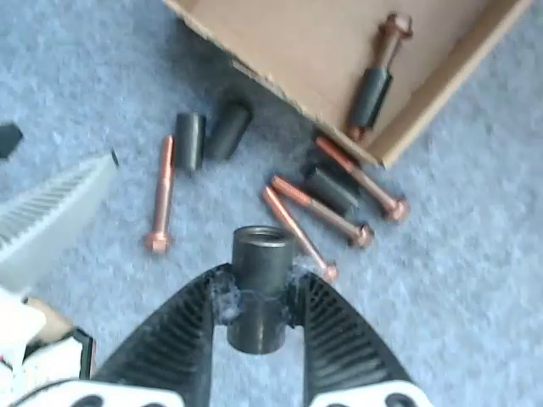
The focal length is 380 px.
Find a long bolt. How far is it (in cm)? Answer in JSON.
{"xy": [327, 267], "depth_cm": 25.1}
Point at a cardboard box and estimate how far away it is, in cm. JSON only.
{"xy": [306, 48], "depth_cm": 23.4}
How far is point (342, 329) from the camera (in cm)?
9.5
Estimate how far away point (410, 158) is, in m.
0.24
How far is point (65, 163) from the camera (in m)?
0.25
